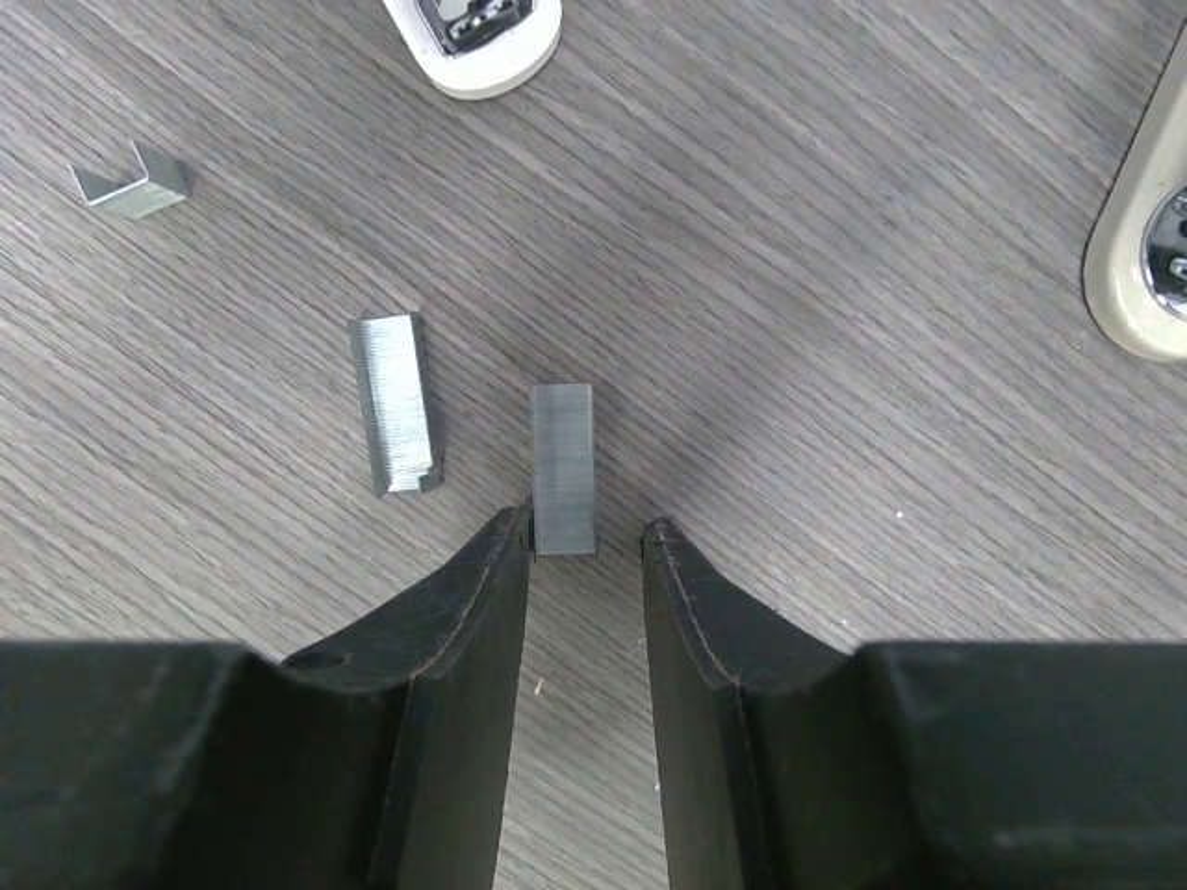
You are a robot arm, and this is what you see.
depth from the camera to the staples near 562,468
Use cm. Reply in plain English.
In camera coordinates, the staples near 562,468 has a depth of 15.0 centimetres.
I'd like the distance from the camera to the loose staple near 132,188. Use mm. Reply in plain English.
The loose staple near 132,188 sits 131 millimetres from the camera.
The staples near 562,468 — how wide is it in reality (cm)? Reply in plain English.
The real-world width of the staples near 562,468 is close to 1.3 centimetres.
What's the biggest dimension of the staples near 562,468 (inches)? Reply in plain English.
The estimate for the length of the staples near 562,468 is 1.4 inches.
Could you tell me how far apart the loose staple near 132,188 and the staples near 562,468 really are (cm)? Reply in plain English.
A string stretched from the loose staple near 132,188 to the staples near 562,468 would measure 9.5 centimetres.
